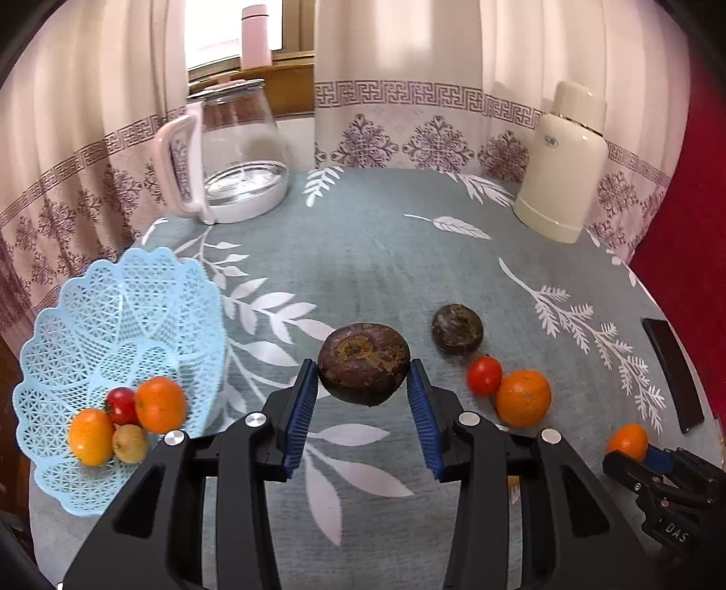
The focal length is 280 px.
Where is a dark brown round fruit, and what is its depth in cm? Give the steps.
Position in the image: (361, 359)
Endpoints: (355, 403), (370, 323)
Span in pixels = sqrt((370 - 355)**2 + (403 - 323)**2) = 81 px
True span ~ 3.7 cm
Distance from the camera = focal length * true span / span in pixels = 280 * 3.7 / 81 = 12.8 cm
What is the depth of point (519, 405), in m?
0.144
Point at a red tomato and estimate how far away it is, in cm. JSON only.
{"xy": [485, 371], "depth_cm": 16.7}
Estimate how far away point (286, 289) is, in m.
0.247
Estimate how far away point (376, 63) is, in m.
0.381
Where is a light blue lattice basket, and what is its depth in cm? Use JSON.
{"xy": [144, 316], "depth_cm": 19.7}
